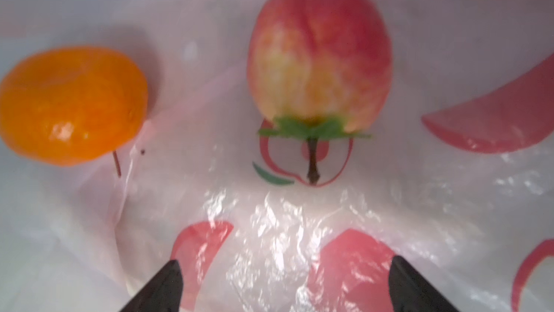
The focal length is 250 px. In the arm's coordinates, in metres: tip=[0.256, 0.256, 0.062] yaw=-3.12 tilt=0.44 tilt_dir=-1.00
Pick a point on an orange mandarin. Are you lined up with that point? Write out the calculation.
Orange mandarin: at (69, 105)
Spot straight below the gripper: (299, 209)
Offset right in the picture ≈ -0.099 m
Offset up in the picture ≈ 0.055 m
Picture right, in the arm's axes = (cos(yaw), sin(yaw)) = (cos(-3.12), sin(-3.12)) = (-1.000, -0.022)
Picture up, in the arm's axes = (-sin(yaw), cos(yaw)) = (0.022, -1.000)
Move = offset right * picture right + offset up * picture up = -0.099 * (-1.000, -0.022) + 0.055 * (0.022, -1.000) = (0.100, -0.053) m
Target = tip + move = (0.256, 0.256) + (0.100, -0.053) = (0.356, 0.203) m
Length of the move = sqrt(0.100^2 + (-0.053)^2) = 0.113 m
Lined up (within 0.02 m)? 0.113 >= 0.02, so no
